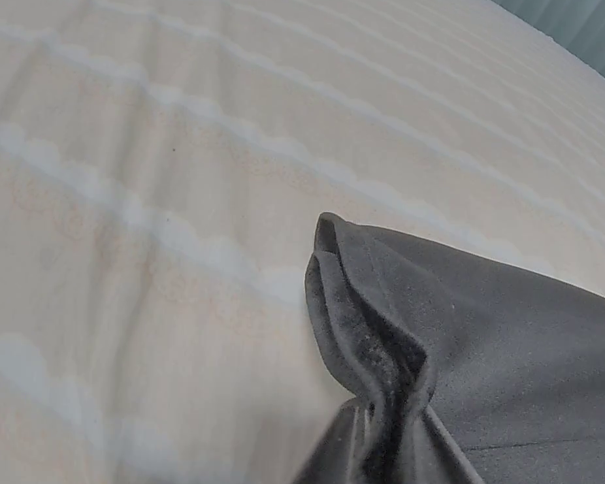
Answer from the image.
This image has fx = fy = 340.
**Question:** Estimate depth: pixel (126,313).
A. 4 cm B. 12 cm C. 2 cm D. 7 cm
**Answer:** B

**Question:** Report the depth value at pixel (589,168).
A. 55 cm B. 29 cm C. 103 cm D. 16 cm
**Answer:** B

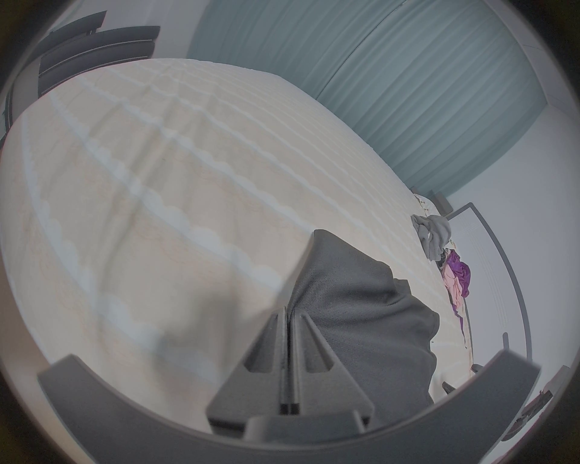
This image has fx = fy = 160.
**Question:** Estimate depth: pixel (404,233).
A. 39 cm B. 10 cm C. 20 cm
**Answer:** A

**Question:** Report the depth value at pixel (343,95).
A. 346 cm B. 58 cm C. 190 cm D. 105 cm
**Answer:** D

